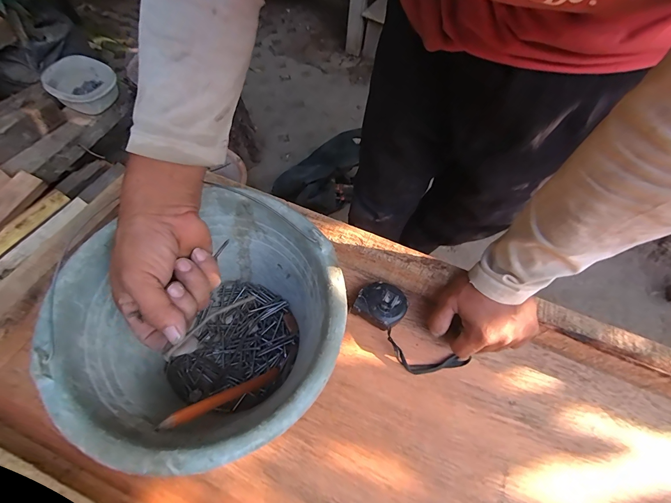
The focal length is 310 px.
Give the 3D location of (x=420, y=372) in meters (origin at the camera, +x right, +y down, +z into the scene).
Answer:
(0.109, 0.157, 0.403)

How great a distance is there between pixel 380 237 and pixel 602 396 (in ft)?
1.165

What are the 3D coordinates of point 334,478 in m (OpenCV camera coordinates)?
(-0.001, 0.249, 0.343)

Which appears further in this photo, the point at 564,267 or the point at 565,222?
the point at 564,267

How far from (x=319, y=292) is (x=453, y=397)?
0.770 feet

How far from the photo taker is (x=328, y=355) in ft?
0.834

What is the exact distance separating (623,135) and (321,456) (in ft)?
1.336

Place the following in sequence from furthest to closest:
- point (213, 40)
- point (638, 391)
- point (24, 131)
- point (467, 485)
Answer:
1. point (24, 131)
2. point (638, 391)
3. point (467, 485)
4. point (213, 40)

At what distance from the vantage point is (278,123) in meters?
1.345

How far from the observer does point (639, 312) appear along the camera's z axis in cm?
102.4

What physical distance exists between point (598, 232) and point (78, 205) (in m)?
1.085

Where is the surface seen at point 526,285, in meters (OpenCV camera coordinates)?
(0.210, 0.038, 0.343)

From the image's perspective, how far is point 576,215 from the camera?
27.4cm

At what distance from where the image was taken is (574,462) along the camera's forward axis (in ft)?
1.199

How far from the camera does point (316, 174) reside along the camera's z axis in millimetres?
1041

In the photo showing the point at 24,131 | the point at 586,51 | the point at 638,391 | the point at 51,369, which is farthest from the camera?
the point at 24,131

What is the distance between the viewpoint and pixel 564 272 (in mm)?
321

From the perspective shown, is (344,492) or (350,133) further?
(350,133)

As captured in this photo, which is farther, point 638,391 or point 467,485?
point 638,391

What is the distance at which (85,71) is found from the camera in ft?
3.223

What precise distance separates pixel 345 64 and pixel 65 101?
1.227 meters

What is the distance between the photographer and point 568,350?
0.412m

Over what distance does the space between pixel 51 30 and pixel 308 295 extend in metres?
1.524
